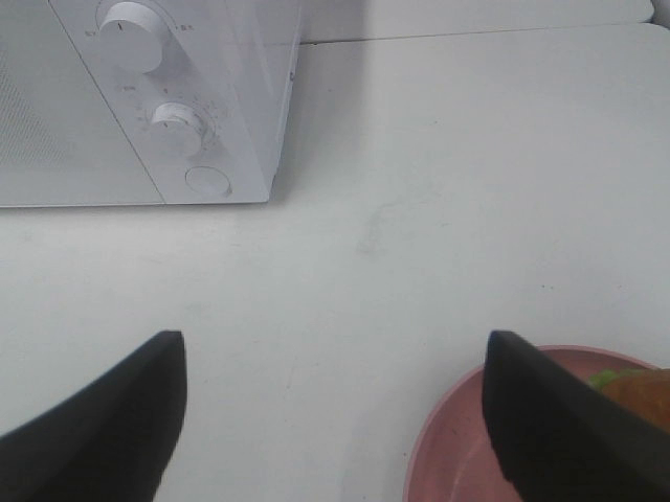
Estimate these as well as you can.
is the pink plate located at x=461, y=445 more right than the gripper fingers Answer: yes
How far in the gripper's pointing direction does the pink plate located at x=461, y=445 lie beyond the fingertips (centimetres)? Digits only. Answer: 15.1
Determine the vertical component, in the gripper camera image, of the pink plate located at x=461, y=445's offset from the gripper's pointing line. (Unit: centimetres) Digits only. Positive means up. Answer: -16.5
